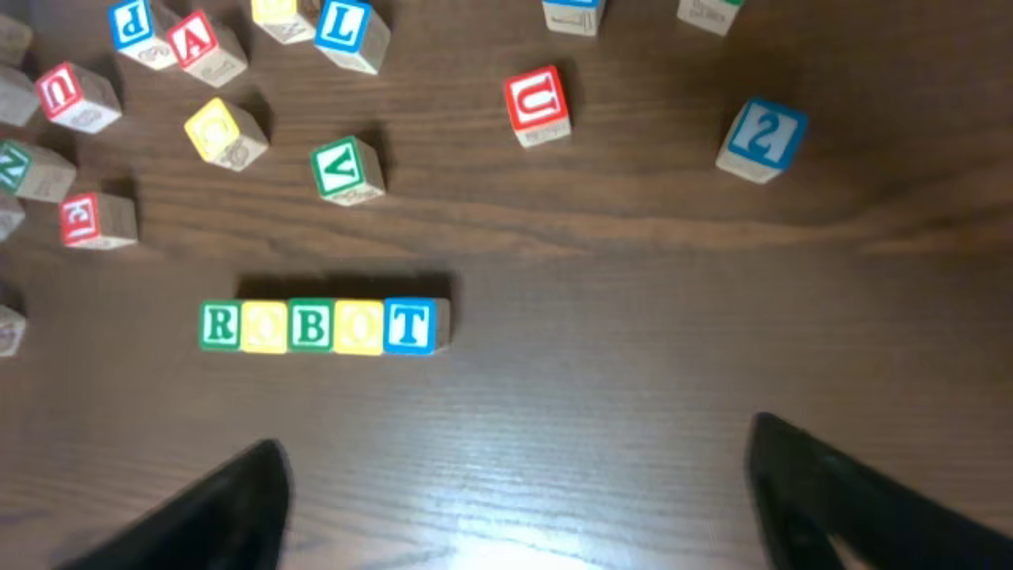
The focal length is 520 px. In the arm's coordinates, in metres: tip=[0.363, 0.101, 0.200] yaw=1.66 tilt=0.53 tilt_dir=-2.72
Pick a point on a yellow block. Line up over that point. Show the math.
Yellow block: at (356, 314)
Where the gripper would land: (570, 369)
Offset right in the image ~ -0.119 m
Offset up in the image ~ 0.031 m
Image right, in the arm's axes = (cos(yaw), sin(yaw)) = (cos(1.66), sin(1.66)) = (-0.089, 0.996)
Image up, in the arm's axes = (-sin(yaw), cos(yaw)) = (-0.996, -0.089)
Move = offset right * image right + offset up * image up = -0.119 * (-0.089, 0.996) + 0.031 * (-0.996, -0.089) = (-0.020, -0.121) m
New position = tip + move = (0.363, 0.101) + (-0.020, -0.121) = (0.343, -0.020) m
Length of the move = sqrt((-0.020)**2 + (-0.121)**2) = 0.123 m
Lined up before the move (within 0.02 m)? 0.123 >= 0.02, so no
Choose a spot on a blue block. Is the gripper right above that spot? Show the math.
Blue block: at (409, 315)
Where the gripper would land: (570, 369)
Offset right in the image ~ -0.087 m
Offset up in the image ~ 0.030 m
Image right, in the arm's axes = (cos(yaw), sin(yaw)) = (cos(1.66), sin(1.66)) = (-0.089, 0.996)
Image up, in the arm's axes = (-sin(yaw), cos(yaw)) = (-0.996, -0.089)
Move = offset right * image right + offset up * image up = -0.087 * (-0.089, 0.996) + 0.030 * (-0.996, -0.089) = (-0.022, -0.089) m
New position = tip + move = (0.363, 0.101) + (-0.022, -0.089) = (0.341, 0.012) m
Length of the move = sqrt((-0.022)**2 + (-0.089)**2) = 0.092 m
Lined up (within 0.02 m)? 0.092 >= 0.02, so no
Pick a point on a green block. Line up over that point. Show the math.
Green block: at (219, 311)
Where the gripper would land: (570, 369)
Offset right in the image ~ -0.209 m
Offset up in the image ~ 0.032 m
Image right, in the arm's axes = (cos(yaw), sin(yaw)) = (cos(1.66), sin(1.66)) = (-0.089, 0.996)
Image up, in the arm's axes = (-sin(yaw), cos(yaw)) = (-0.996, -0.089)
Move = offset right * image right + offset up * image up = -0.209 * (-0.089, 0.996) + 0.032 * (-0.996, -0.089) = (-0.013, -0.211) m
New position = tip + move = (0.363, 0.101) + (-0.013, -0.211) = (0.350, -0.110) m
Length of the move = sqrt((-0.013)**2 + (-0.211)**2) = 0.211 m
Lined up before the move (within 0.02 m)? 0.211 >= 0.02, so no
